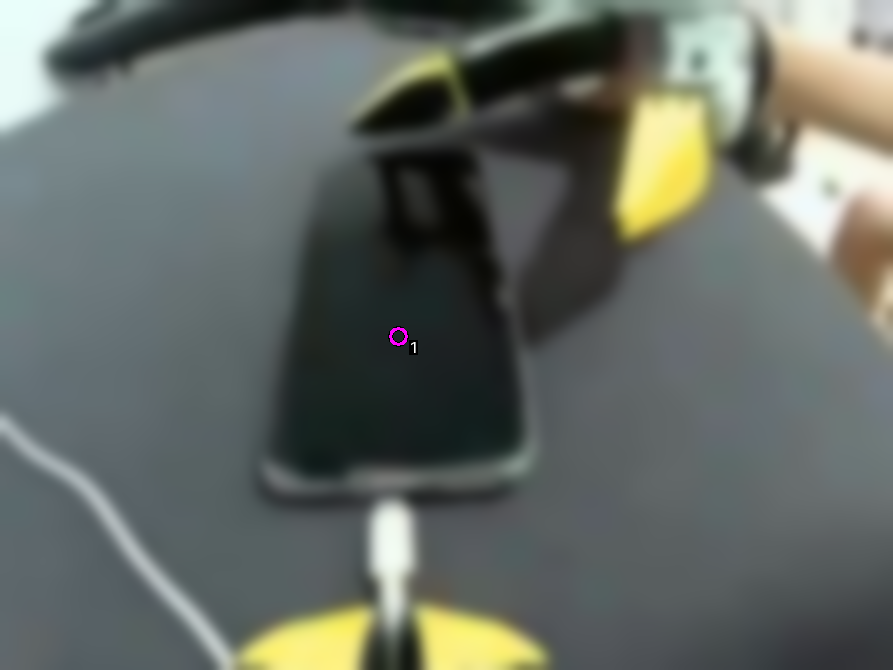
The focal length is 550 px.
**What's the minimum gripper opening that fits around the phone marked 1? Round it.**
8 cm.

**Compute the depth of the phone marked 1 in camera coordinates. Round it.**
18 cm.

